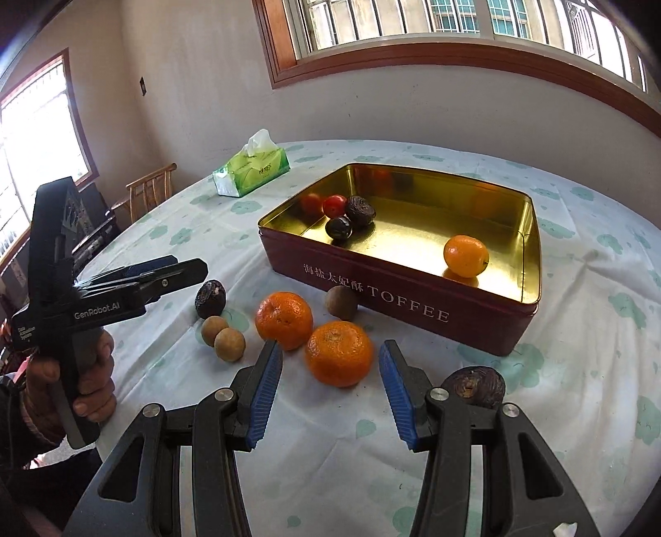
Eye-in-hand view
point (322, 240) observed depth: 27.4 cm.
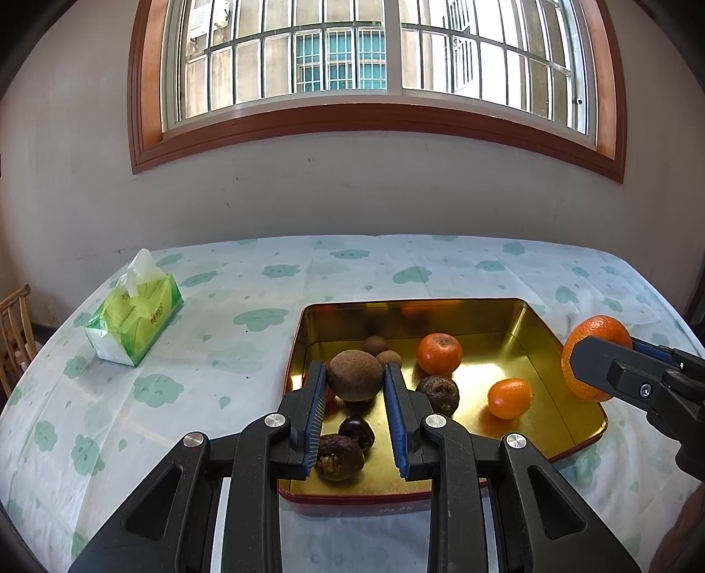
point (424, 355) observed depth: 23.2 cm.
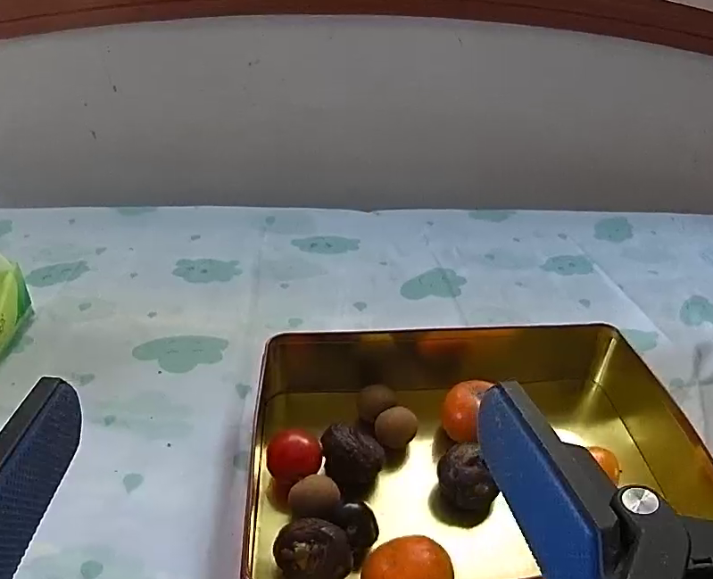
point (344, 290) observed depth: 47.7 cm.
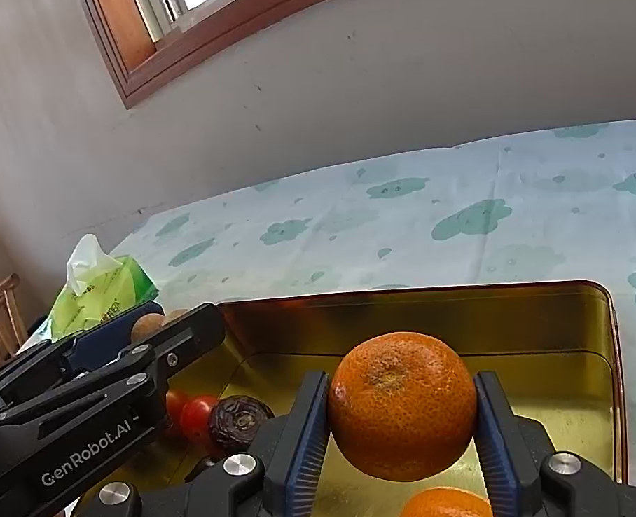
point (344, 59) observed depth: 58.8 cm.
